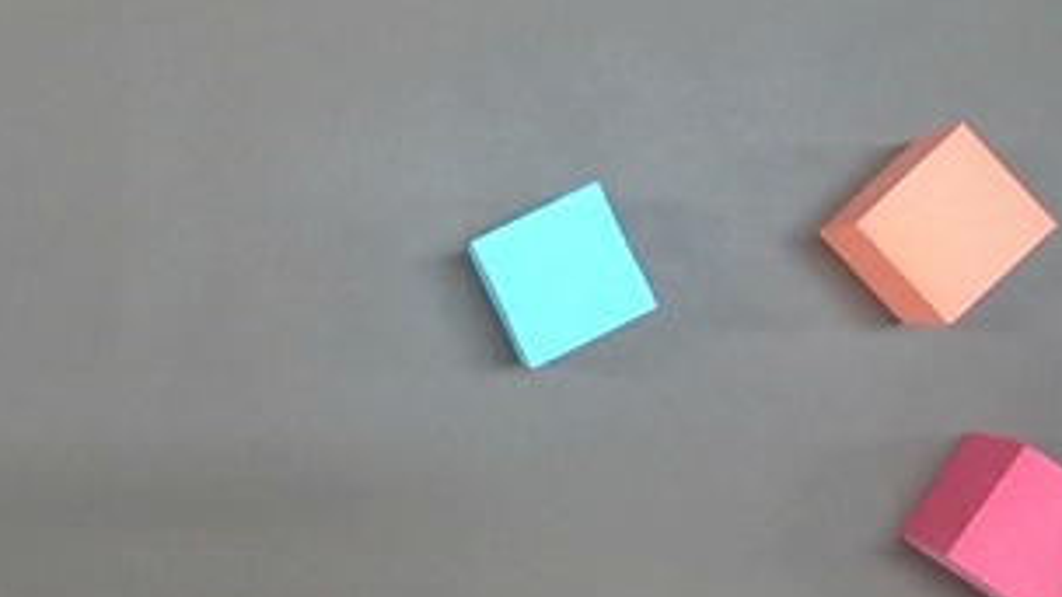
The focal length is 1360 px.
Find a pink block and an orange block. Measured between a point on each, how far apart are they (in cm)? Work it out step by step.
Pink block: at (1032, 535), depth ≈ 57.9 cm
Orange block: at (944, 221), depth ≈ 56.8 cm
Gap in the image plane ≈ 14.0 cm
Depth gap = 57.9 − 56.8 = 1.1 cm
Total distance = √(gap in the image plane² + depth gap²) = √(14.0² + 1.1²) = 14.0 cm
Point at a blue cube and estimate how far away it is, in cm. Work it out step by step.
Pixel: (564, 284)
Opposite edges: (496, 309), (627, 244)
Size in pixels = √((627 − 496)² + (309 − 244)²) = 146 px
Physical size ≈ 6.1 cm
Depth = focal length × physical size / size in pixels = 1360 × 6.1 / 146 = 56.8 cm
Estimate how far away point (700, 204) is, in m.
0.624
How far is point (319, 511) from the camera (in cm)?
63.5
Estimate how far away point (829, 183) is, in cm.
62.4
